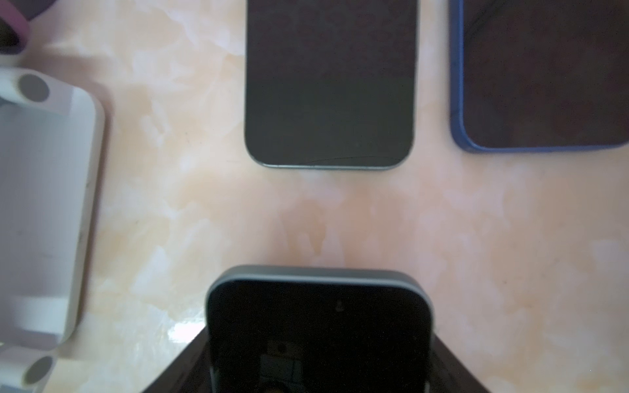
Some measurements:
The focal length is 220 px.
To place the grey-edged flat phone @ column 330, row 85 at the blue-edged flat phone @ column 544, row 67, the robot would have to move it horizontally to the right in the image.
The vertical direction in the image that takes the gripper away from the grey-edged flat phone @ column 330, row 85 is down.
